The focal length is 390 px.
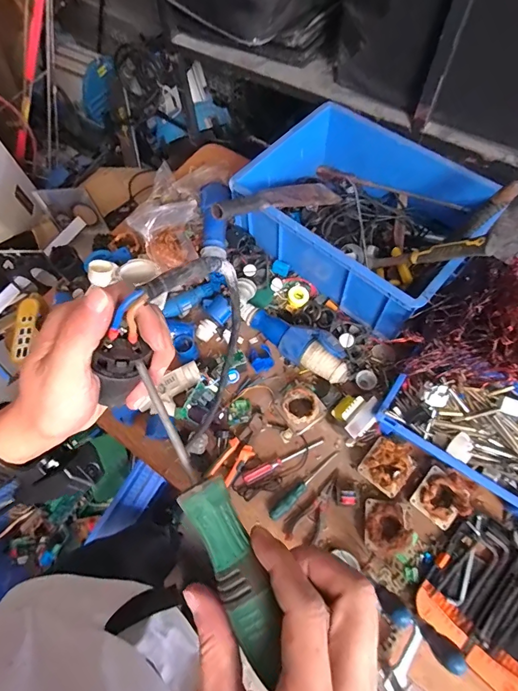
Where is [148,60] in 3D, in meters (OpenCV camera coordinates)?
(-0.449, -1.154, 1.561)

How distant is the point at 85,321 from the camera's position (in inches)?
8.25

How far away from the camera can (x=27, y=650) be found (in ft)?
1.106

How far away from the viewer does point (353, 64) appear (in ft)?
2.940

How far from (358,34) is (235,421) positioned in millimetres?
881

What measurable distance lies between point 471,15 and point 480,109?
0.587 feet

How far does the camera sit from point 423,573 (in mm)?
678

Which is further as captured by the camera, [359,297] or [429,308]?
[359,297]

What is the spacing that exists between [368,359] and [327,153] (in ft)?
1.903

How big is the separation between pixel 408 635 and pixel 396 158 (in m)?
0.979

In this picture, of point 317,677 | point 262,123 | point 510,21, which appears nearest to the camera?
point 317,677

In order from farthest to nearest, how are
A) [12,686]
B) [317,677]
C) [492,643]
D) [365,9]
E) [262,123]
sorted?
[262,123]
[365,9]
[492,643]
[12,686]
[317,677]

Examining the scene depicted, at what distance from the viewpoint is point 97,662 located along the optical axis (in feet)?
1.216

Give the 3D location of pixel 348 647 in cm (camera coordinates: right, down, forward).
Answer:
(3.9, 13.4, 17.0)

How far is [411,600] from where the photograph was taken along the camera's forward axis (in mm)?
664

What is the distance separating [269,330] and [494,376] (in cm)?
43.6

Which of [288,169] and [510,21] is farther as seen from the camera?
[288,169]

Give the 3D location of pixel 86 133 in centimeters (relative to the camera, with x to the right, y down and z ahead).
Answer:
(-93.4, -114.8, 208.3)

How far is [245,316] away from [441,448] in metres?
0.468

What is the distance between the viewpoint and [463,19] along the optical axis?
2.303 feet

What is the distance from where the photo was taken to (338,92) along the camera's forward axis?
95.0 cm

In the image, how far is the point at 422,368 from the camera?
0.706 metres

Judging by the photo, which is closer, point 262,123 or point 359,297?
point 359,297
